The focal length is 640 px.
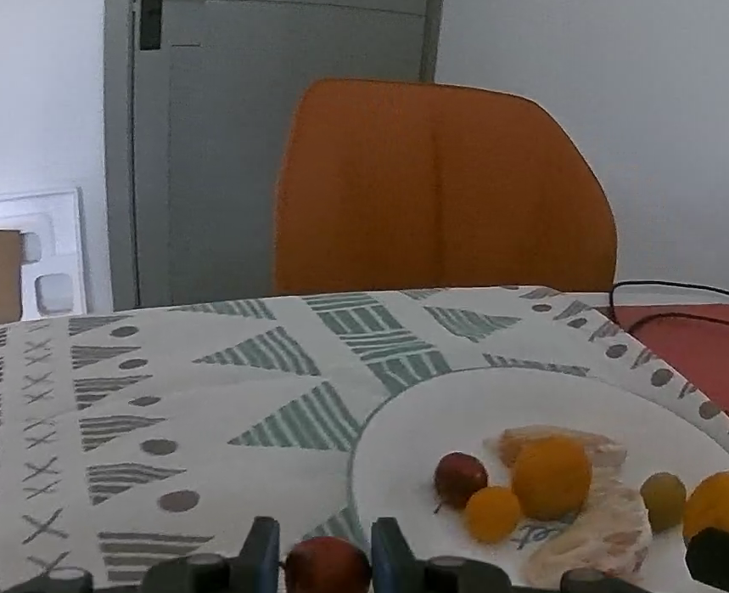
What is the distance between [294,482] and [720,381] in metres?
0.373

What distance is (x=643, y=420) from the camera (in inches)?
12.79

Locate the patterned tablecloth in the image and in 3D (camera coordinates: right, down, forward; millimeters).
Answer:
(13, 428), at (-196, 69, 308)

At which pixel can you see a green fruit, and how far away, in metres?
(664, 499), 0.275 metres

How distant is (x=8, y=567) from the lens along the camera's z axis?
0.708 ft

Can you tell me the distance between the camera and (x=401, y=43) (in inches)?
65.93

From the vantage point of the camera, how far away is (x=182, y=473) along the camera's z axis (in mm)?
290

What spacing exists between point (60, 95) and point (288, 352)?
1.325 metres

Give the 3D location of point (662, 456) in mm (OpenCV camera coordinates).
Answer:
(163, 82, 308)

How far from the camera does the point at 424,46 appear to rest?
1.702 meters

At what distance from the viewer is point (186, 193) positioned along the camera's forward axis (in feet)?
5.279

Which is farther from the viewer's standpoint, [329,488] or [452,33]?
[452,33]

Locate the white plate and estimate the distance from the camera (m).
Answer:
[420,428], 0.304 m

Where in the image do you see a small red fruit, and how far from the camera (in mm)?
(326,578), 122 mm

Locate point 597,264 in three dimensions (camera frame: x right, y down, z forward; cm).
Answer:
(31.2, -4.9, 81.1)

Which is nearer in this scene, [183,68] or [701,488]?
[701,488]

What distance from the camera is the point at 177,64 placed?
1.474 metres

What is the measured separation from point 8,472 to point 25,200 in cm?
139.0

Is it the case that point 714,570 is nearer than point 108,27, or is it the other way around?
point 714,570

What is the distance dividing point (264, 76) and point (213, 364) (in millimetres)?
1346

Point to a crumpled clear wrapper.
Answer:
[599,539]

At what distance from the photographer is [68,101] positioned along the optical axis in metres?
1.406

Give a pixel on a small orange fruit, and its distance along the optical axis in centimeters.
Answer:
(493, 513), 26.1 centimeters
